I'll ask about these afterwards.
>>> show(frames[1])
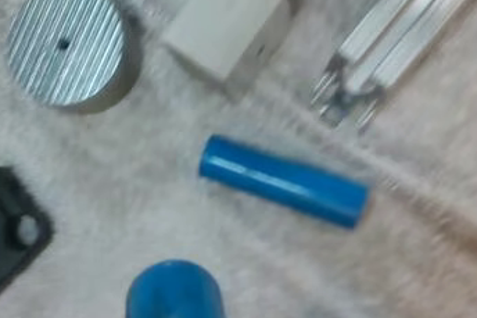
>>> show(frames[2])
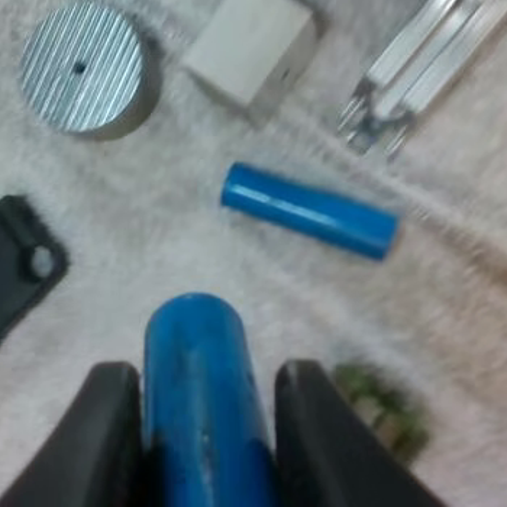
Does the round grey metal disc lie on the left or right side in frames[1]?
Left.
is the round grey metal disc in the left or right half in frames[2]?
Left.
